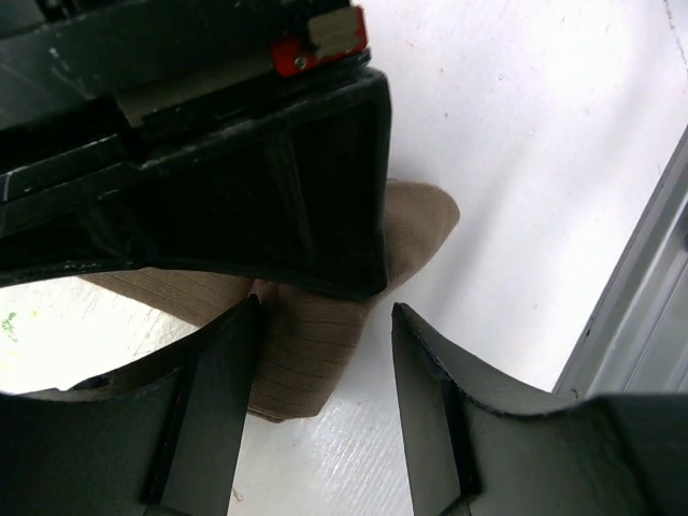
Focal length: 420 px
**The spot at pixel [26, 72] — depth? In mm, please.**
58 millimetres

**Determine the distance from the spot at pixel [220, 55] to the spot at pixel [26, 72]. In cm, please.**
2.7 centimetres

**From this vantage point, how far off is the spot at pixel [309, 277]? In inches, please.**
4.7 inches

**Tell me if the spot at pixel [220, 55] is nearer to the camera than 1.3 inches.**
Nope

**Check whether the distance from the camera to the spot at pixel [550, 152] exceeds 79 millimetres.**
Yep

